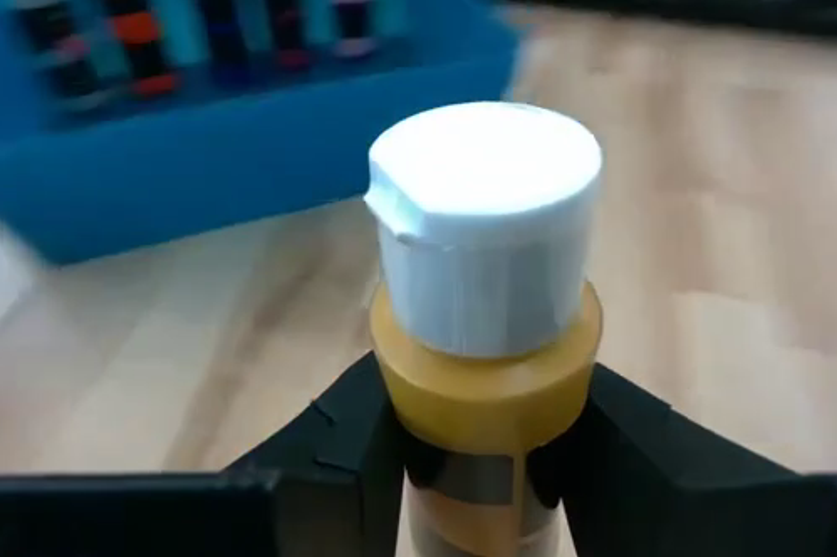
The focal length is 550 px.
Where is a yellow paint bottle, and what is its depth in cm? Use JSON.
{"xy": [483, 166], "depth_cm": 6.0}
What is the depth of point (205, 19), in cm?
30.9
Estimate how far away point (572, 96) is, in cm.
34.8
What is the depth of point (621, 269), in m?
0.250
